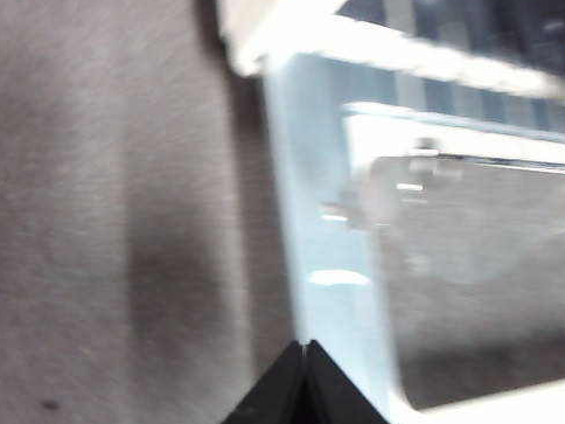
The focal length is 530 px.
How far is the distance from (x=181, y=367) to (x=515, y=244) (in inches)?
7.33

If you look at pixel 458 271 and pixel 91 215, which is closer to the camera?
pixel 91 215

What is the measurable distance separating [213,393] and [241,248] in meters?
0.053

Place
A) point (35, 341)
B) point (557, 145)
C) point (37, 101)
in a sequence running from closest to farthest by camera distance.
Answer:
point (35, 341), point (37, 101), point (557, 145)

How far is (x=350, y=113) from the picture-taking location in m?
0.189

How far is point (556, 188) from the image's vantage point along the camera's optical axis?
11.95 inches

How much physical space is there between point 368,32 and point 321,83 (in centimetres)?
2.9

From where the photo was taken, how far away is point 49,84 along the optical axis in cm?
18.7

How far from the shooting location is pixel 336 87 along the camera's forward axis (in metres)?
0.191

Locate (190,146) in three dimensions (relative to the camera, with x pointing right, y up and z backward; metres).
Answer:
(-0.035, 0.025, -0.204)

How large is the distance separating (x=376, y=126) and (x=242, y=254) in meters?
0.069

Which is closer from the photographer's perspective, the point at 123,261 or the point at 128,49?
the point at 123,261

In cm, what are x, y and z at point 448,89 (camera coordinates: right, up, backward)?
(6.9, 5.1, -22.0)

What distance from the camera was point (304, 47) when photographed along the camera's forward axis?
0.187m

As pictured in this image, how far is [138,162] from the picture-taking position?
7.59 inches

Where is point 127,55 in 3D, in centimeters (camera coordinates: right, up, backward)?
(-5.8, 5.8, -20.3)

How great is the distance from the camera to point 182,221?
0.194m

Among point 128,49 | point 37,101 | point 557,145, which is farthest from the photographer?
point 557,145

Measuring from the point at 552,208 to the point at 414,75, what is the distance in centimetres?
14.2

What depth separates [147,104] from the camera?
201 millimetres

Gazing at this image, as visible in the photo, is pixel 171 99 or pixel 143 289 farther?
pixel 171 99

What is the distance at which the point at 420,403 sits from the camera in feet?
0.719

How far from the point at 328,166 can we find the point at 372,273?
39 millimetres
